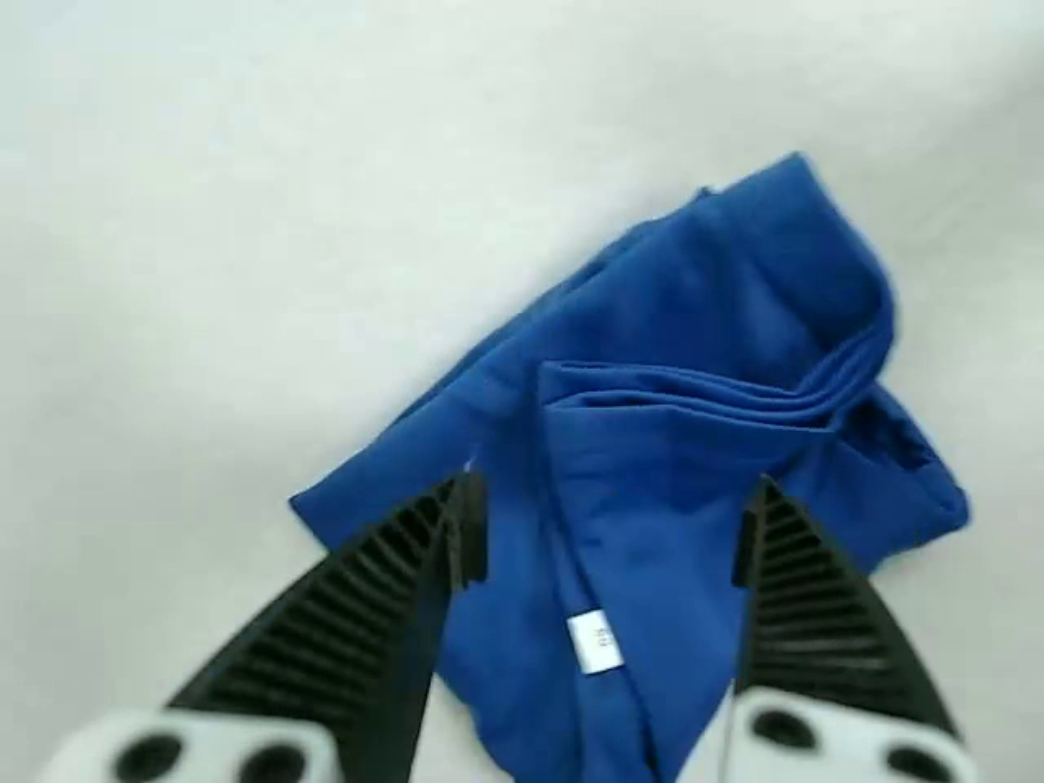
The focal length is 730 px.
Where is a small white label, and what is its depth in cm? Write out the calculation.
Location: (596, 641)
Endpoints: (585, 614), (604, 671)
Size in the image = sqrt((604 - 585)**2 + (671 - 614)**2) = 60 px
Physical size ~ 1.8 cm
Depth = focal length * physical size / size in the image = 730 * 1.8 / 60 = 21.9 cm
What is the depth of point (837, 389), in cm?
20.8
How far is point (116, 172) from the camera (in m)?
0.242
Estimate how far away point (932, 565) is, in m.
0.222
